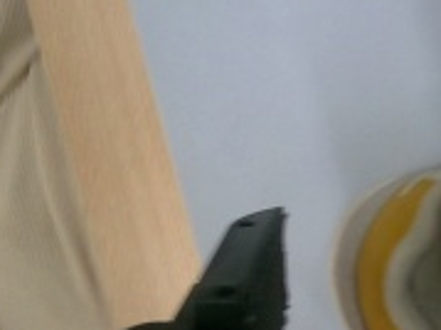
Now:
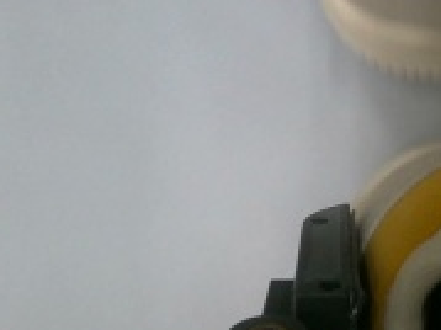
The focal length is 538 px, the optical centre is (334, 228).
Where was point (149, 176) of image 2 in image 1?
[404, 40]
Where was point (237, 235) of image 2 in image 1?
out of view
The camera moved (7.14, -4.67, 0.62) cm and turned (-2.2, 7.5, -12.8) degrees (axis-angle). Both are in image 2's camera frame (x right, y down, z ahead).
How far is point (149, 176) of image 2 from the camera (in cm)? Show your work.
In image 1: (404, 40)
Lens distortion: small
Corrected for the turn = (404, 40) rotated by (2.2, -7.5, 12.8) degrees = (376, 32)
Shift in x = 376 - 149 = 227 px
Pixels from centre = 376 - 334 = 42 px
Depth = (focal length × move right - pixels from centre × move ahead) / shift = (538 × 7.14 - 42 × 0.62) / 227 = (3841.32 - 26.04) / 227 = 3815.28 / 227 = 16.8 cm
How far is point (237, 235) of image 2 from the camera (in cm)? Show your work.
In image 1: out of view, so can't triangulate
Depth by eye ≈ 17.0 cm
